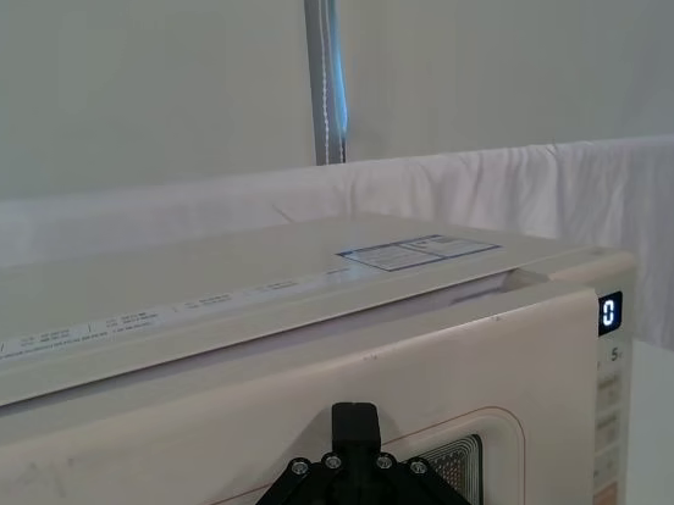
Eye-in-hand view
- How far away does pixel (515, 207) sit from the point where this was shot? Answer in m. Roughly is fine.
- Roughly 0.72 metres.
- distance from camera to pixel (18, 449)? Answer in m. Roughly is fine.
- Roughly 0.15 metres.
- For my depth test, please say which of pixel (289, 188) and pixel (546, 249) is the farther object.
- Pixel (289, 188).
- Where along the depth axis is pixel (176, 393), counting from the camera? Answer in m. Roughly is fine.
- Roughly 0.17 metres.
